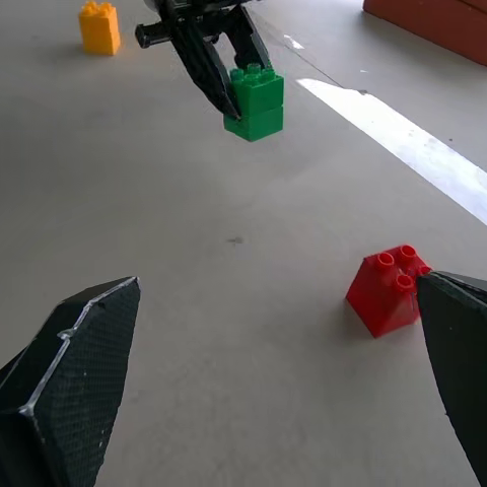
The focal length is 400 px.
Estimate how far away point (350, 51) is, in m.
0.464
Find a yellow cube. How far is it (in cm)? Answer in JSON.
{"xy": [99, 22], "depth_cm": 39.4}
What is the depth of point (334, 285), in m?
0.231
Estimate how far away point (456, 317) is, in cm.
8.0
